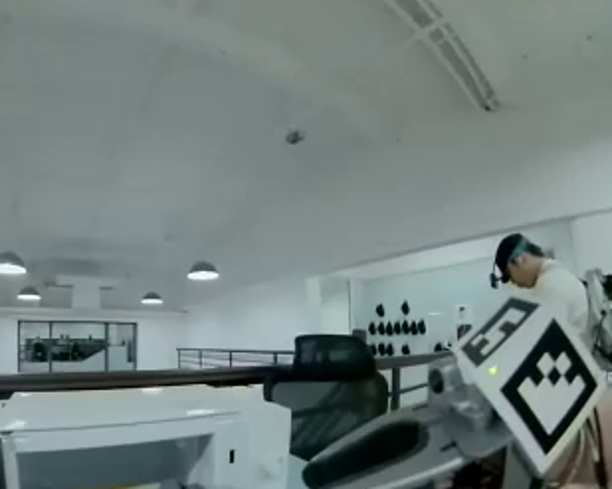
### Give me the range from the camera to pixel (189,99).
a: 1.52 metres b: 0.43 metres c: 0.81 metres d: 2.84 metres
d

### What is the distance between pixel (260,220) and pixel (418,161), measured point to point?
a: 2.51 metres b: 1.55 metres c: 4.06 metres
a

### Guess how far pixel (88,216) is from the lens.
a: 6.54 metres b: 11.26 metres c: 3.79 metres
c

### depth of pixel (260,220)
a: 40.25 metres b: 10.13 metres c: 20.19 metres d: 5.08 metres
d

